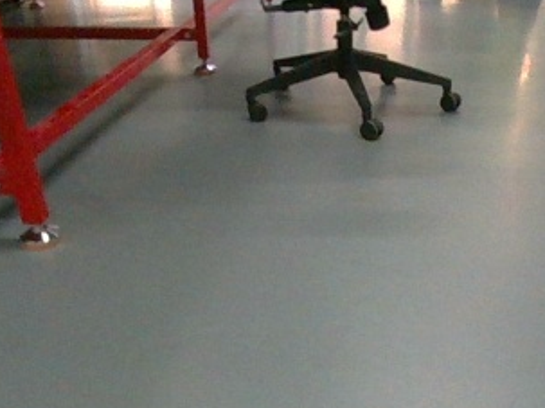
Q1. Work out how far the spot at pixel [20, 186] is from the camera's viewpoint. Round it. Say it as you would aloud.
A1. one hundred forty-five centimetres

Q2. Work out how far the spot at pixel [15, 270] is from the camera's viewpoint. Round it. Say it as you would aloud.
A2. one hundred forty-one centimetres

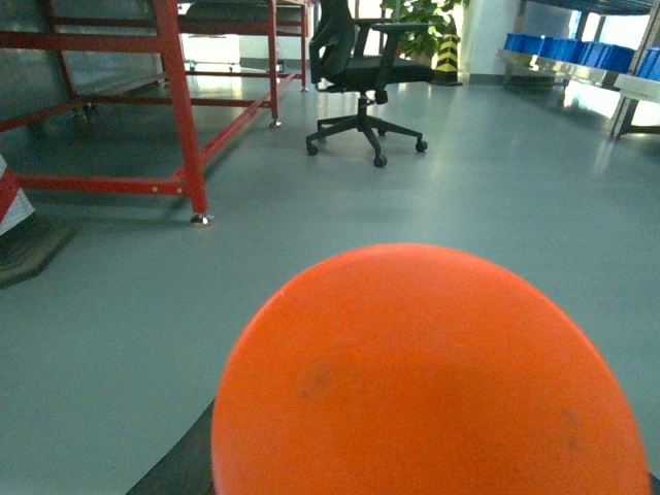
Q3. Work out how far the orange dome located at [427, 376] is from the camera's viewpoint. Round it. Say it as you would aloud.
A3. seven centimetres

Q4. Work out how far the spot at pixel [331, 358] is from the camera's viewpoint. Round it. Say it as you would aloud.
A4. seven centimetres

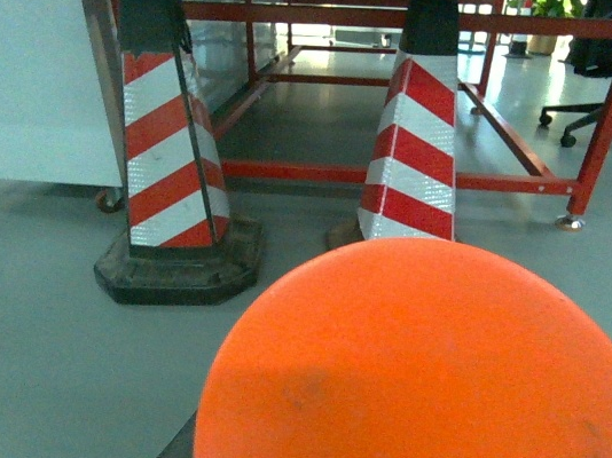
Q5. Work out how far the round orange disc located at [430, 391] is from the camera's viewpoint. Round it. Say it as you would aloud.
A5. seven centimetres

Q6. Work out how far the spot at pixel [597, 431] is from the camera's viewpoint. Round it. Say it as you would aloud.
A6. seven centimetres

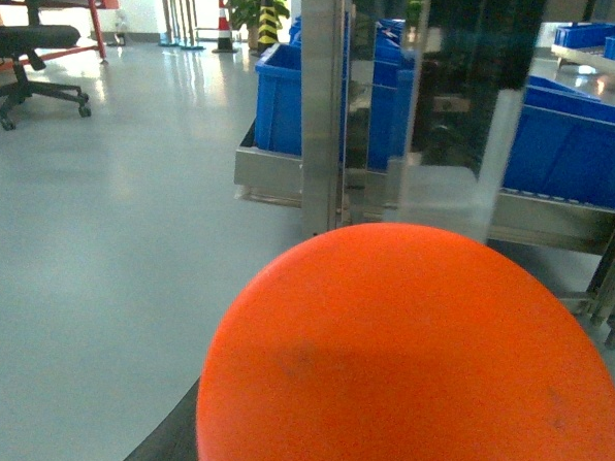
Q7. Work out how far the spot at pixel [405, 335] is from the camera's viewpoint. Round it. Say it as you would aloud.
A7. seven centimetres

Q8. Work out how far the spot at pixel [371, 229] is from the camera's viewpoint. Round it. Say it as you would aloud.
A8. nine centimetres

